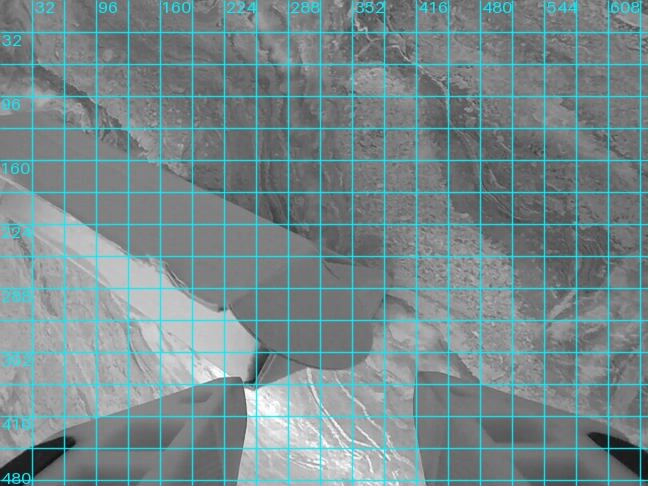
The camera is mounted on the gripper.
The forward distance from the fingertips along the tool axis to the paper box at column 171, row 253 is 21 mm.
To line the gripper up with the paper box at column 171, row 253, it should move 40 mm left and 26 mm up.
